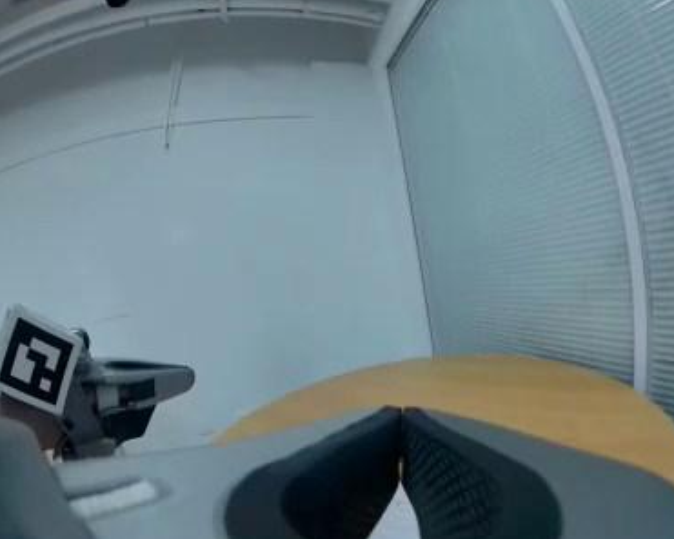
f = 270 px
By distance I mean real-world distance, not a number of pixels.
[request] Any idea how far point x=237, y=392 is from point x=409, y=215?
[reply] 1.40m
[request] As seen in the photo, which lies farther from the camera: point x=582, y=86 or point x=407, y=156?
[reply] point x=407, y=156
[request] From the camera, how far is point x=197, y=378?
[reply] 1.47m
[request] What's the camera's distance to point x=482, y=245?
[reply] 0.97m
[request] Looking at this photo, is point x=409, y=215 farther from the camera than point x=505, y=46?
[reply] yes
[request] Tell me the distance from the viewpoint to point x=237, y=392.
[reply] 1.48m
